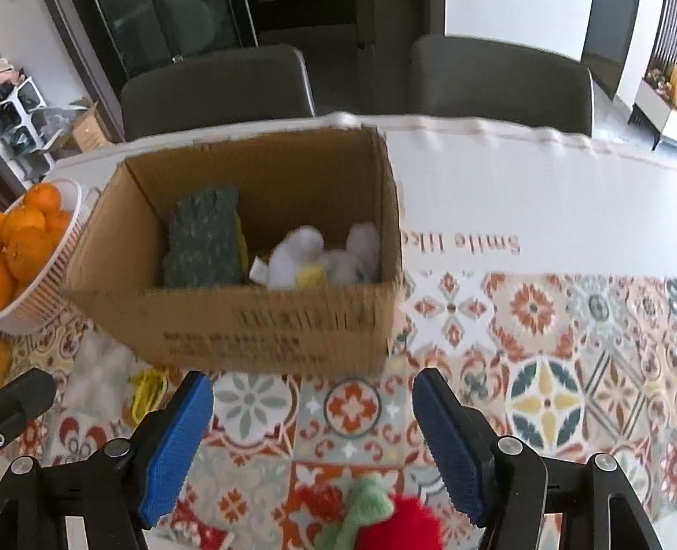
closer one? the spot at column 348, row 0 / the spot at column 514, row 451 spot at column 514, row 451
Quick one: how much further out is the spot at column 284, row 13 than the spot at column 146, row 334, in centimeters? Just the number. 221.9
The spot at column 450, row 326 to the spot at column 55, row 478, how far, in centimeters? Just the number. 32.2
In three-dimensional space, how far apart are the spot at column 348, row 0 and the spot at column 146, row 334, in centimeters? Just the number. 317.0
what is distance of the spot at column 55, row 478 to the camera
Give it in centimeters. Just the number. 5.6
